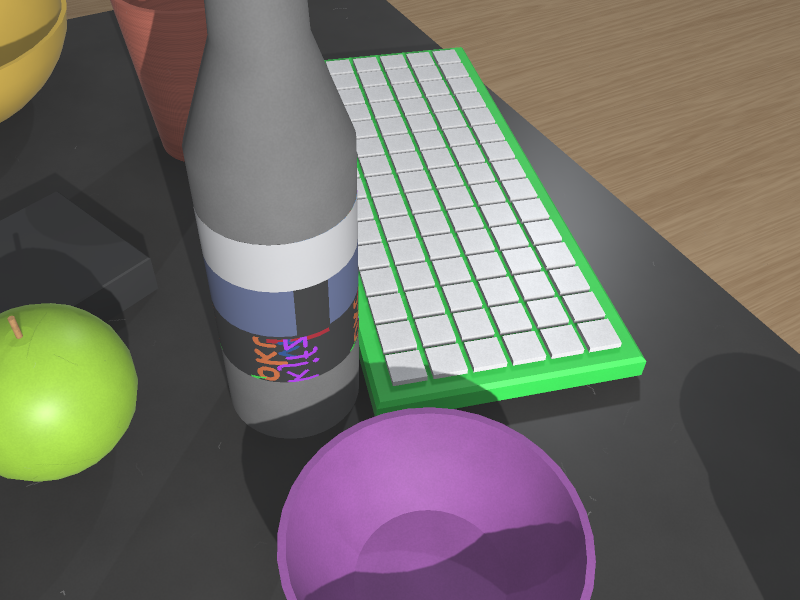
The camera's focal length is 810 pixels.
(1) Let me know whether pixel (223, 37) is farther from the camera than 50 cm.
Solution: no
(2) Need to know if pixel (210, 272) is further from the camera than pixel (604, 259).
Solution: no
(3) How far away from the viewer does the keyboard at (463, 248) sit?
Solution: The z-distance from the camera to the keyboard at (463, 248) is 42.6 cm.
